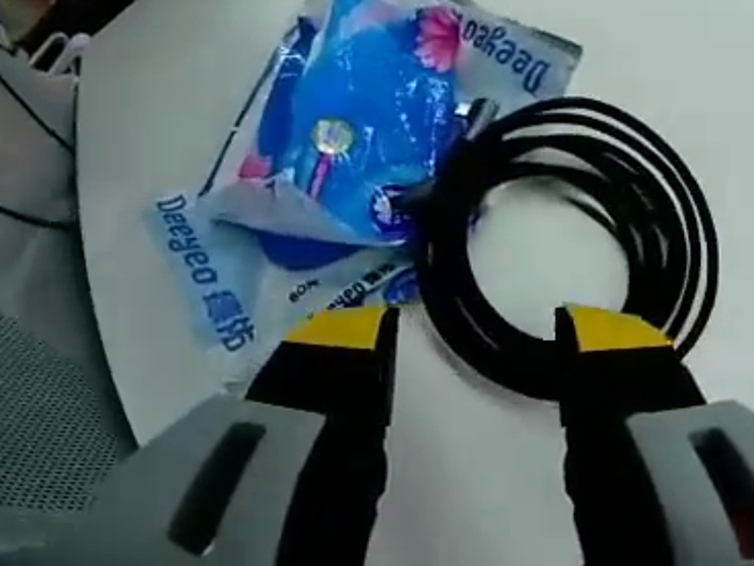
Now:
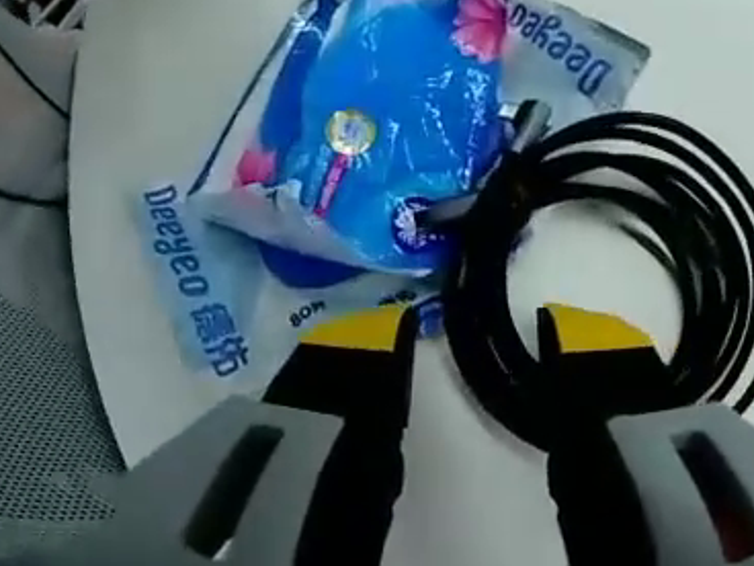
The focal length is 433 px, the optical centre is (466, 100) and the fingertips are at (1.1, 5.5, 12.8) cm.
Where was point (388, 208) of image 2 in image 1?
[367, 195]
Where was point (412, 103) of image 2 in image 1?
[384, 110]
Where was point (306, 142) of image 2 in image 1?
[296, 147]
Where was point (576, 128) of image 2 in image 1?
[517, 115]
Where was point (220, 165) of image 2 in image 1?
[223, 172]
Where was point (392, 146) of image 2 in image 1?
[368, 146]
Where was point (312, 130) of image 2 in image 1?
[300, 136]
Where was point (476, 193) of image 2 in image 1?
[437, 177]
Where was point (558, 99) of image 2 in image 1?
[506, 97]
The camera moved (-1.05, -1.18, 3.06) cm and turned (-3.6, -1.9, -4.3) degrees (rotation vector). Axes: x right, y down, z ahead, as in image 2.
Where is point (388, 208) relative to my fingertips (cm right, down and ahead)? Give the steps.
In image 1: (367, 195)
Lens distortion: small
Corrected for the turn = (367, 195) rotated by (3.6, 1.9, 4.3) degrees = (377, 159)
Parallax in y = 159 - 208 = -49 px
Pixels from centre = 159 - 100 = 59 px
Depth = (focal length × move down - pixels from centre × move ahead) / parallax = (433 × (-1.18) - 59 × 3.06) / (-49) = (-510.94 - 180.54) / (-49) = -691.48 / (-49) = 14.1 cm
Right of the camera = (x - centre x) × depth / focal length = (388 - 466) × 14.1 / 433 = -2.5 cm
Down from the camera = (y - centre y) × depth / focal length = (208 - 100) × 14.1 / 433 = 3.5 cm
From the fingertips = (right, down, depth) - fingertips = (-2.5, 3.5, 14.1) - (1.1, 5.5, 12.8) = (-3.6, -2.0, 1.3) cm
Would the fingertips close on that exact spot? no
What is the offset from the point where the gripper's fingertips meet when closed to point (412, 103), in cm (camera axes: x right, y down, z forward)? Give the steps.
In image 1: (384, 110)
Lens distortion: small
Corrected for the turn = (384, 110) rotated by (3.6, 1.9, 4.3) degrees = (399, 77)
Parallax in y = 77 - 103 = -26 px
Pixels from centre = 77 - 100 = -23 px
Depth = (focal length × move down - pixels from centre × move ahead) / parallax = (433 × (-1.18) - (-23) × 3.06) / (-26) = (-510.94 - (-70.38)) / (-26) = -440.56 / (-26) = 16.9 cm
Right of the camera = (x - centre x) × depth / focal length = (412 - 466) × 16.9 / 433 = -2.1 cm
Down from the camera = (y - centre y) × depth / focal length = (103 - 100) × 16.9 / 433 = 0.1 cm
From the fingertips = (right, down, depth) - fingertips = (-2.1, 0.1, 16.9) - (1.1, 5.5, 12.8) = (-3.2, -5.4, 4.1) cm
Would the fingertips close on that exact spot? no
